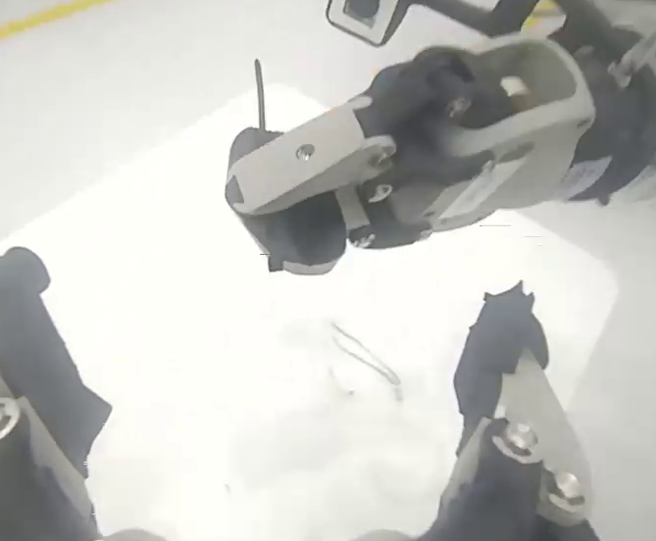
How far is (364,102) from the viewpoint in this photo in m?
0.142

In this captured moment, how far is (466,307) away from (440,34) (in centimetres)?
219.7

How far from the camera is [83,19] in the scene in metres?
1.888

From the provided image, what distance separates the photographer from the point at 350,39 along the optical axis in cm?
217.9

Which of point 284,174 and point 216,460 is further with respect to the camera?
point 216,460

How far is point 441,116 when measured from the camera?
0.468 ft

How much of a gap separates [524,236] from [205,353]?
44.1 centimetres

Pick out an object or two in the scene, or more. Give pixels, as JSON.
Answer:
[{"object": "zip tie", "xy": [260, 97]}]

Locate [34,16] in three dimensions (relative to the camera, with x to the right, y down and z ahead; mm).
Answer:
(-1332, -1143, 1832)

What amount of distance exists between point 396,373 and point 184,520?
0.249 meters

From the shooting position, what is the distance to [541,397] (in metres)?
0.097

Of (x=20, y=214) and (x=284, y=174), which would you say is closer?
(x=284, y=174)

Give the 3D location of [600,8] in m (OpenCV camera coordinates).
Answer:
(0.103, -0.101, 0.190)

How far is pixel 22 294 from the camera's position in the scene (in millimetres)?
84

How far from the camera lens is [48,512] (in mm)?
59

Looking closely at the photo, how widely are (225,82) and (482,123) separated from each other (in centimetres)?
190.5

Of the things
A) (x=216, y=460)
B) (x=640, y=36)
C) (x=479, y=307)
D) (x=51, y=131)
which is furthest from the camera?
(x=51, y=131)

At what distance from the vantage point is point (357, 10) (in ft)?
0.704
